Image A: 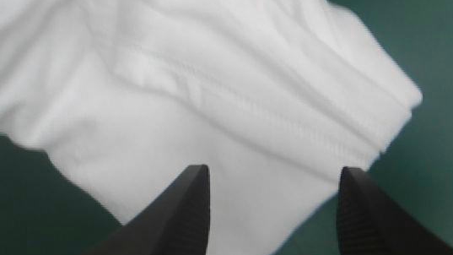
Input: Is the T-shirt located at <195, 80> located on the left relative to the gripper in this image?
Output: Yes.
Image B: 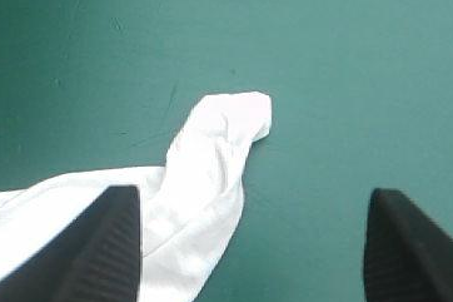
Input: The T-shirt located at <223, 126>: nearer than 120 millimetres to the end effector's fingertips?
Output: No.
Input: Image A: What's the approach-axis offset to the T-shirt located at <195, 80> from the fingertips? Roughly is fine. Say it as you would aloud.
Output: One hundred one millimetres.
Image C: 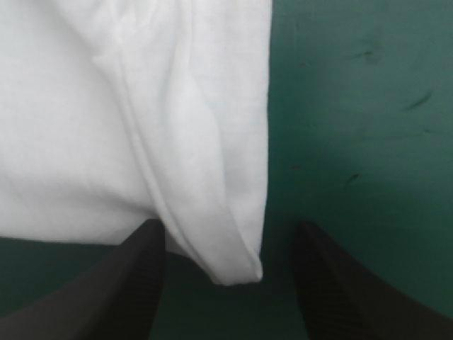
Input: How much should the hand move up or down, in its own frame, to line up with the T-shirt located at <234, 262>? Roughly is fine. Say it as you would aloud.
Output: Two millimetres down.
